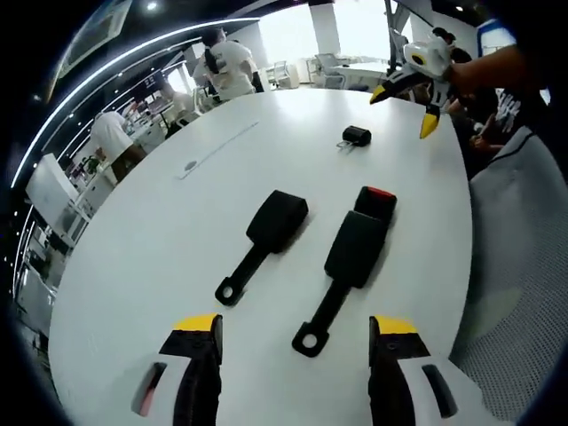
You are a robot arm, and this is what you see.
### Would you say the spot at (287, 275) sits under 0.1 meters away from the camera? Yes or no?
no

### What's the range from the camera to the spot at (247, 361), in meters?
about 0.158 meters

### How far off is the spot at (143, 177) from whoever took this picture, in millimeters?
about 512 millimeters

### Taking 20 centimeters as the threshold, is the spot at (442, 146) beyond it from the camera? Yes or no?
yes

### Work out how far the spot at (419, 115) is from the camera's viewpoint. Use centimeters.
about 42.8 centimeters

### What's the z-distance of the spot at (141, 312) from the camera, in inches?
about 8.1 inches

